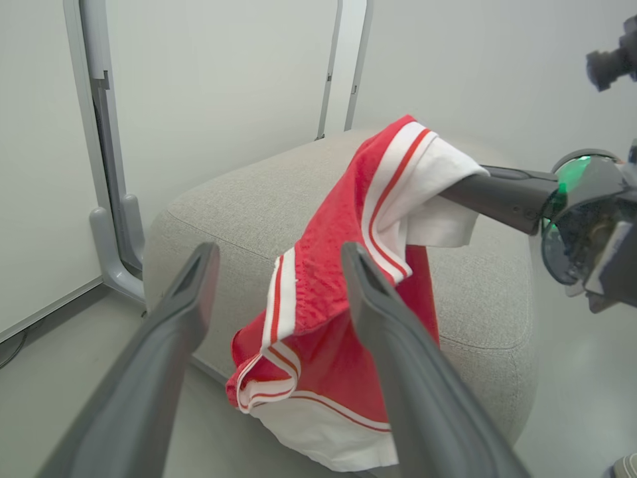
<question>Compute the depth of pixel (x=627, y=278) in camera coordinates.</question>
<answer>~12.2cm</answer>
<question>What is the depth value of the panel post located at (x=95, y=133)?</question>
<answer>~57.6cm</answer>
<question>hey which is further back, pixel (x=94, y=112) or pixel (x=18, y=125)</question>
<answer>Pixel (x=94, y=112)</answer>
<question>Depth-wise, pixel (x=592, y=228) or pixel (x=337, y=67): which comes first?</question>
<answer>Pixel (x=592, y=228)</answer>
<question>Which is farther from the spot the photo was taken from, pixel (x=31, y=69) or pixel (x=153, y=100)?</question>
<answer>Pixel (x=153, y=100)</answer>
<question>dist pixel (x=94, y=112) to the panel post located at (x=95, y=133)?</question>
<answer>~3.8cm</answer>
